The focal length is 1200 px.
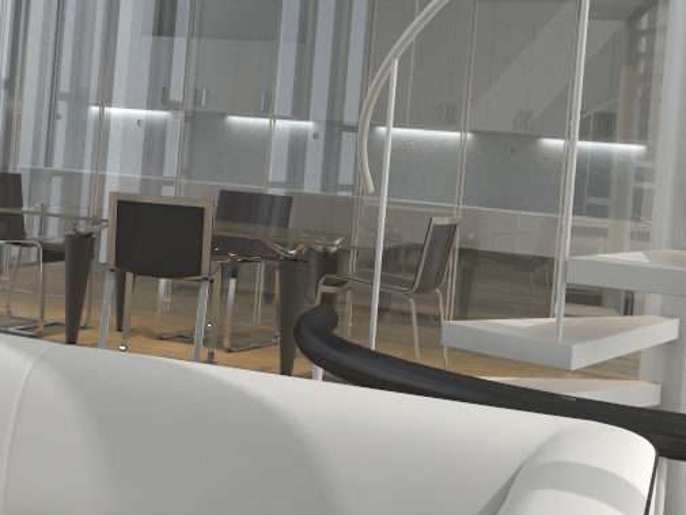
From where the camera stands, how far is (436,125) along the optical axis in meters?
7.93

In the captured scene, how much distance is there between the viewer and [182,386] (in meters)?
2.52

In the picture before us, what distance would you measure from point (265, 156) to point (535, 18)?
2.04 m

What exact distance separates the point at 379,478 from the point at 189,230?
3.91m

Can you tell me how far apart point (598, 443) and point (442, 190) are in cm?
579

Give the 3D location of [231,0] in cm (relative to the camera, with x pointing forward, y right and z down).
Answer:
(827, -78, -179)

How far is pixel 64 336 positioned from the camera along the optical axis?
7124 millimetres

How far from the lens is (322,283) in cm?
656

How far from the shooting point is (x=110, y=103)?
28.2ft

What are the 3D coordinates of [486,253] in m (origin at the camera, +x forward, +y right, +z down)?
(7.88, 0.92, -0.03)

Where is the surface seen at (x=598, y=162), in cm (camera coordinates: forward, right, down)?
(763, 159, -60)

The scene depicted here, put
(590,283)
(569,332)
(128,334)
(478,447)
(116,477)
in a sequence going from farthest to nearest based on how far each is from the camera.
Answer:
(128,334) > (569,332) > (590,283) > (116,477) > (478,447)

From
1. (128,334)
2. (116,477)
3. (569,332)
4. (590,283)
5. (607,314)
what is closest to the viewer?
(116,477)

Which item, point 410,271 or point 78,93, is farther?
point 78,93

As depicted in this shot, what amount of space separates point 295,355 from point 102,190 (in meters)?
2.30

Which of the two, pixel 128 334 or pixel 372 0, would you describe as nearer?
pixel 128 334

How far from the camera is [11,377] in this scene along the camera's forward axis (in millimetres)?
2605

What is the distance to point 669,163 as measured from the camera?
362 centimetres

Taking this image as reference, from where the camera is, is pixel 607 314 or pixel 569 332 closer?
pixel 569 332

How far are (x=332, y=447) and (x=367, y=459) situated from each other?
2.9 inches

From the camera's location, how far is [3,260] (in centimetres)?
887

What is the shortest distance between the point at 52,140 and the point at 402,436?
22.5 feet

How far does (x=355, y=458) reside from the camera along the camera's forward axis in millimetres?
2369
